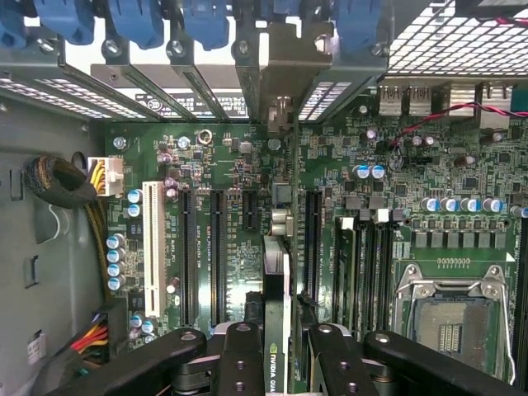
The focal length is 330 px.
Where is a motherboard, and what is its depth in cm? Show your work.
Pixel: (398, 235)
Edges: (109, 254), (521, 247)
Apparent span = √((521 − 109)² + (254 − 247)²) = 412 px
Physical span ≈ 27.2 cm
Depth = focal length × physical span ÷ apparent span = 330 × 27.2 ÷ 412 = 21.8 cm
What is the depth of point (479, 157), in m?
0.21
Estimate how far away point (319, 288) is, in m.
0.22
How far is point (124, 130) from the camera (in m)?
0.21
